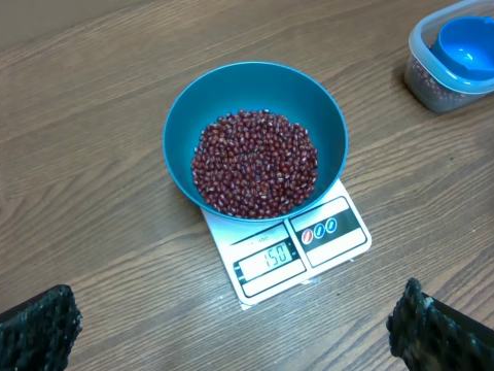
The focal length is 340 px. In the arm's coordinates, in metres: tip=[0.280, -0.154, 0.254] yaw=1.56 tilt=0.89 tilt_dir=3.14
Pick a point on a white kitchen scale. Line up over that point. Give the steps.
White kitchen scale: pixel (277, 253)
Going straight down, the gripper lands at: (240, 331)
Offset right in the picture ≈ 0.037 m
Offset up in the picture ≈ 0.074 m
Picture right, in the arm's axes = (cos(yaw), sin(yaw)) = (cos(1.56), sin(1.56)) = (0.011, 1.000)
Picture up, in the arm's axes = (-sin(yaw), cos(yaw)) = (-1.000, 0.011)
Move = offset right × picture right + offset up × picture up = 0.037 × (0.011, 1.000) + 0.074 × (-1.000, 0.011) = (-0.074, 0.038) m
Goal = tip + move = (0.280, -0.154) + (-0.074, 0.038) = (0.206, -0.116) m
Length of the move = √((-0.074)² + 0.038²) = 0.083 m
Already lined up (within 0.02 m)? 0.083 ≥ 0.02, so no
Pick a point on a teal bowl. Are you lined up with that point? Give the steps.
Teal bowl: pixel (247, 86)
Going straight down, the gripper lands at: (240, 331)
Offset right in the picture ≈ 0.004 m
Offset up in the picture ≈ 0.237 m
Picture right, in the arm's axes = (cos(yaw), sin(yaw)) = (cos(1.56), sin(1.56)) = (0.011, 1.000)
Picture up, in the arm's axes = (-sin(yaw), cos(yaw)) = (-1.000, 0.011)
Move = offset right × picture right + offset up × picture up = 0.004 × (0.011, 1.000) + 0.237 × (-1.000, 0.011) = (-0.237, 0.007) m
Goal = tip + move = (0.280, -0.154) + (-0.237, 0.007) = (0.043, -0.147) m
Length of the move = √((-0.237)² + 0.007²) = 0.237 m
Lined up (within 0.02 m)? 0.237 ≥ 0.02, so no
